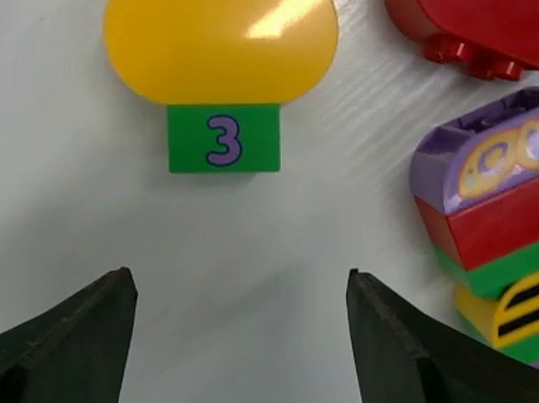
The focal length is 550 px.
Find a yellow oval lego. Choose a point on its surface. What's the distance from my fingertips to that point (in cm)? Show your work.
Where the fingertips would meet: at (238, 282), depth ≈ 14.9 cm
Yellow oval lego: at (204, 28), depth ≈ 14.5 cm
Ahead = object depth − fingertip depth = 14.5 − 14.9 = -0.4 cm
Right of the fingertips ≈ -0.9 cm
Down from the fingertips ≈ -6.8 cm
Straight-line distance = √(ahead² + right² + down²) = √((-0.4)² + (-0.9)² + (-6.8)²) = 6.9 cm
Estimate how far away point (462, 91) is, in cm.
18.2
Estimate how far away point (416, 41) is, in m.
0.172
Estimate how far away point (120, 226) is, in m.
0.189
